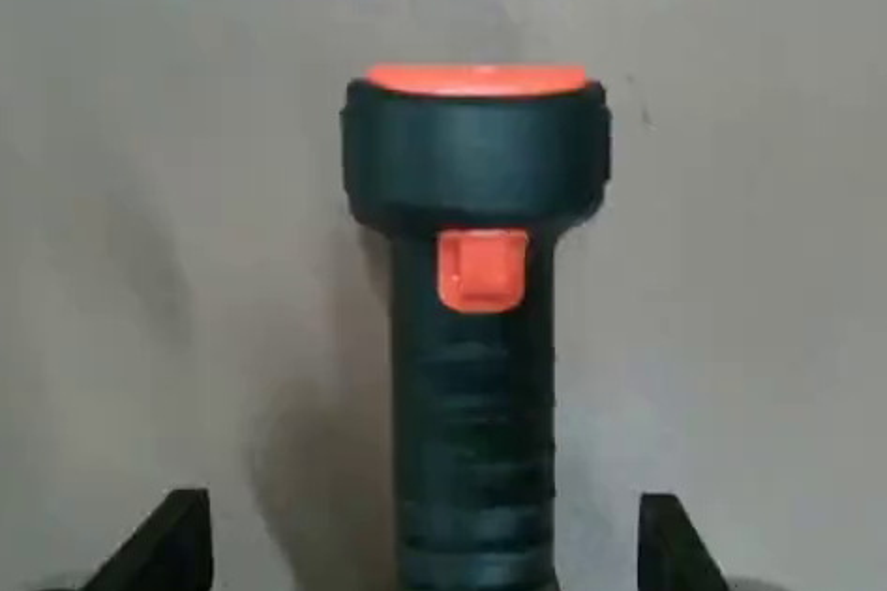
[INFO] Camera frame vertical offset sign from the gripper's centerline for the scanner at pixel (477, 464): up
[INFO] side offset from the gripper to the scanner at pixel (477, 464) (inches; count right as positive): 0.4
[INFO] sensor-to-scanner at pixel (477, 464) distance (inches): 5.2
